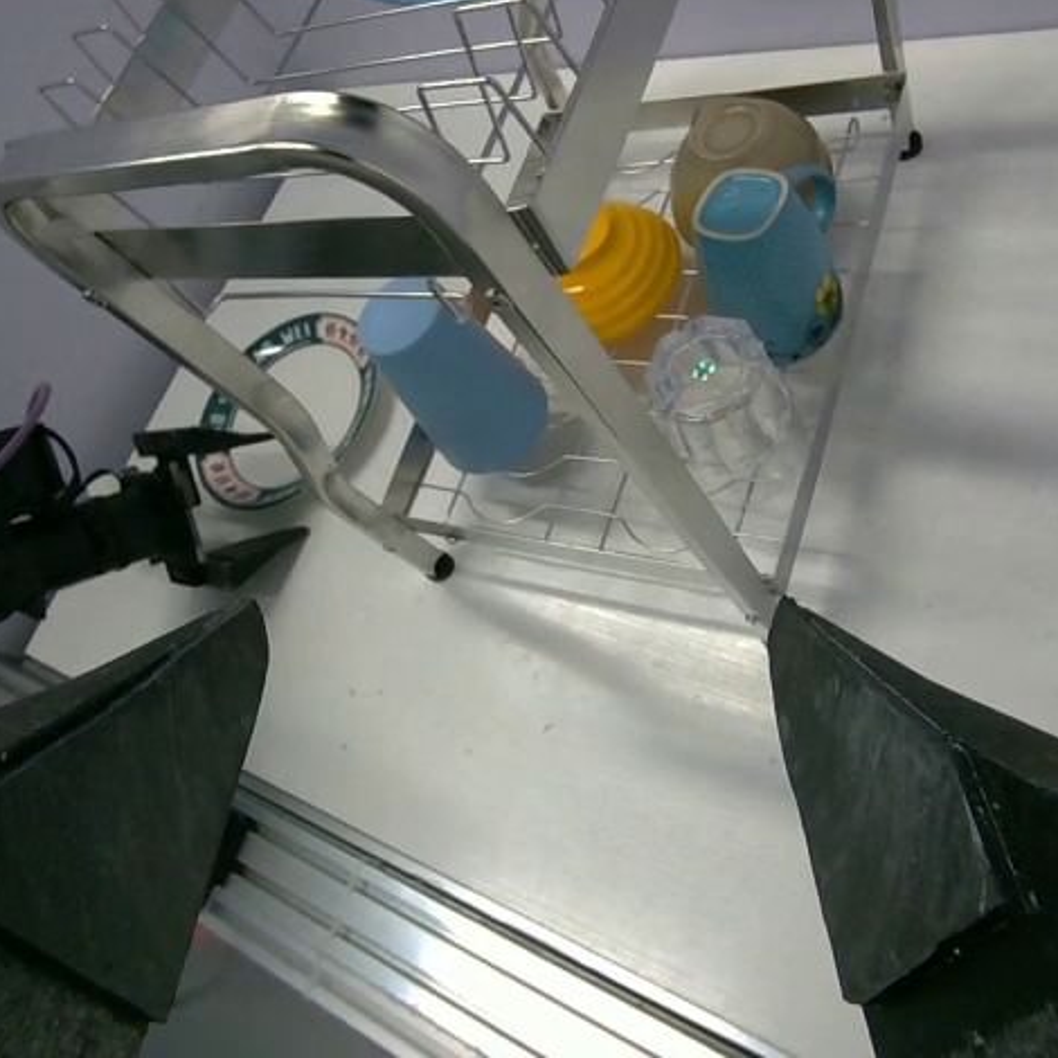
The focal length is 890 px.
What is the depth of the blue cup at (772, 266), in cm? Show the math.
Physical size: about 7.8 cm
Opposite edges: (701, 271), (832, 262)
Size in pixels = sqrt((832 - 701)^2 + (271 - 262)^2) = 131 px
Distance = focal length * physical size / size in pixels = 890 * 7.8 / 131 = 53.0 cm
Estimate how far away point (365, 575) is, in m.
0.69
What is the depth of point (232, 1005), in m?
0.59
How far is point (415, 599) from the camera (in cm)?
66.5
